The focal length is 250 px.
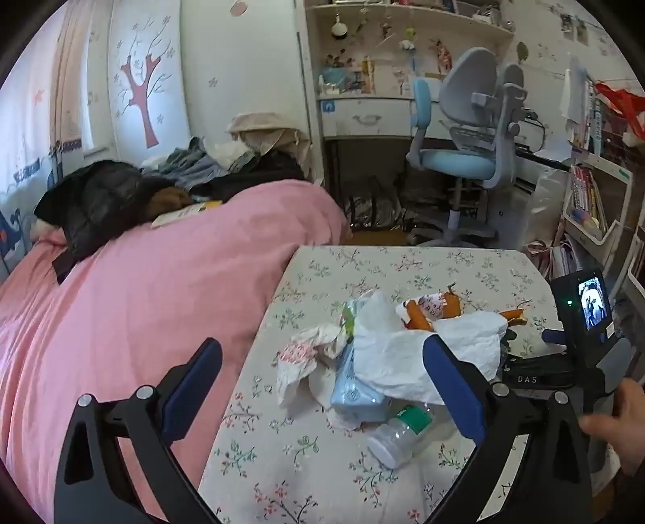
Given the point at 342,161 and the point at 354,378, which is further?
the point at 342,161

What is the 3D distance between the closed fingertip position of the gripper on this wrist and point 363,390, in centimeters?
8.4

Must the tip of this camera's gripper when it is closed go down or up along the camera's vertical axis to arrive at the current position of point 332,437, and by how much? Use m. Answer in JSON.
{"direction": "down", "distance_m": 0.118}

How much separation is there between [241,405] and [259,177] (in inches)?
24.20

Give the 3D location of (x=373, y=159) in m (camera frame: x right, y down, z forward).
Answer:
(0.338, -0.733, 1.498)

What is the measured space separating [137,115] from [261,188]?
4.121ft

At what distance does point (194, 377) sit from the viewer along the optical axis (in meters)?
0.079

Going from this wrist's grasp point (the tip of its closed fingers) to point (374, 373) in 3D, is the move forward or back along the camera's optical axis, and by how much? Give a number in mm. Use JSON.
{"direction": "forward", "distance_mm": 49}

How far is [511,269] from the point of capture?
349 millimetres

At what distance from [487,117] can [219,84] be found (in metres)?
1.157

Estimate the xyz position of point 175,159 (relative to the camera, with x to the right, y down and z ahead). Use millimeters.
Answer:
(-556, -417, 747)

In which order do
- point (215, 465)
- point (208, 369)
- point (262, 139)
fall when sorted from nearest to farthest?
point (208, 369) < point (215, 465) < point (262, 139)

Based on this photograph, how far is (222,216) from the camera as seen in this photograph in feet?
1.437

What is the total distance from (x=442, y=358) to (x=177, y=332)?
27.4 cm

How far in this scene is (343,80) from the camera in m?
0.884

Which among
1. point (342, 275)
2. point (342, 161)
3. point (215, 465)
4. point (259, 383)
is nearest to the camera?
point (215, 465)

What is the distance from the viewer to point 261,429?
0.637ft

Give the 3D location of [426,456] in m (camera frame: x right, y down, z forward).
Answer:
(0.094, 0.168, 0.162)

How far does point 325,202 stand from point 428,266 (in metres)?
0.334

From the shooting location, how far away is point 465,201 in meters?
1.223

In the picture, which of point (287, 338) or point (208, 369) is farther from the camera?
point (287, 338)

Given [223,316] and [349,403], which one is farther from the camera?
[223,316]

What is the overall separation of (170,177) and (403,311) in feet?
2.724

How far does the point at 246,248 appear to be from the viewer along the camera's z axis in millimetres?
385

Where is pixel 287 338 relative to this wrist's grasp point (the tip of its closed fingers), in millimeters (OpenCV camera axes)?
(-41, 46, 153)

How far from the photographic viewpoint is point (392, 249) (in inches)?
16.48

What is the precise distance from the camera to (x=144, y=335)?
230 mm
